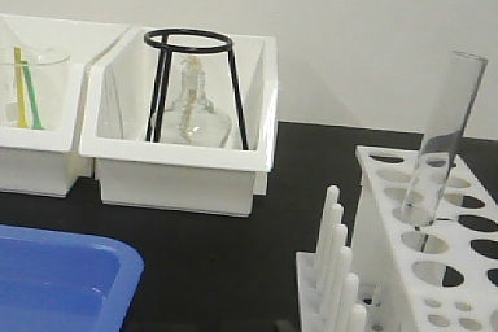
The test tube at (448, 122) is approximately 1.8 centimeters in width.
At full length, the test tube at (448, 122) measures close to 9.2 centimeters.
